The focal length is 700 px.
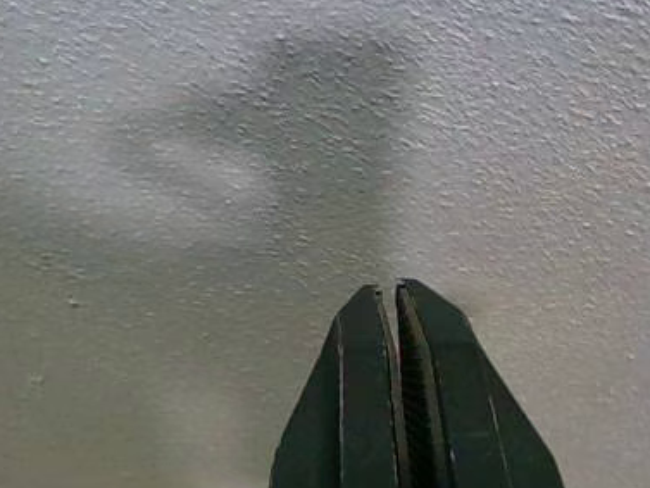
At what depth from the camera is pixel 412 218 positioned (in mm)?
262

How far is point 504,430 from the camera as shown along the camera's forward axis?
0.256ft

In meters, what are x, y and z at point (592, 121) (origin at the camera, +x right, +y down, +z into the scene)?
(0.085, -0.039, 0.221)

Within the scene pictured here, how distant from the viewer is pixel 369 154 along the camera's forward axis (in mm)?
243

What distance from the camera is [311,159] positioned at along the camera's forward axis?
0.25 meters

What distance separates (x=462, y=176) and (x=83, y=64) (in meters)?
0.14

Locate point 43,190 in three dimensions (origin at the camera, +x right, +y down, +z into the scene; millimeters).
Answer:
(-113, -22, 280)

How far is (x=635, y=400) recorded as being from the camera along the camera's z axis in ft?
1.07

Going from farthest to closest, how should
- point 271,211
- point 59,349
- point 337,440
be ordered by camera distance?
point 59,349 > point 271,211 > point 337,440

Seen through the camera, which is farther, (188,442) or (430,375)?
(188,442)

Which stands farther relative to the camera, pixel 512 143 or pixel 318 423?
pixel 512 143

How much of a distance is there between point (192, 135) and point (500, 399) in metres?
0.19

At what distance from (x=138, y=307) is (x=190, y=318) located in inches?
0.98

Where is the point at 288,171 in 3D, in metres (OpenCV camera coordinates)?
(-0.013, -0.027, 0.254)

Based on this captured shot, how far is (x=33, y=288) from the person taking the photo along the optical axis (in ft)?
1.08

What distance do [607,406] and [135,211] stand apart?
0.768 feet

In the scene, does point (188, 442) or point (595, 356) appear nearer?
point (595, 356)

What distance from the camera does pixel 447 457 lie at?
0.07 metres

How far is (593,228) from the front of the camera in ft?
0.83

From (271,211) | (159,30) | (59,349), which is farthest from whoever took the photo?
(59,349)

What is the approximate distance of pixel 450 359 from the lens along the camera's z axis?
0.286 feet

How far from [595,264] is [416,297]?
0.19 metres

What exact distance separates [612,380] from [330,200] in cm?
16.0
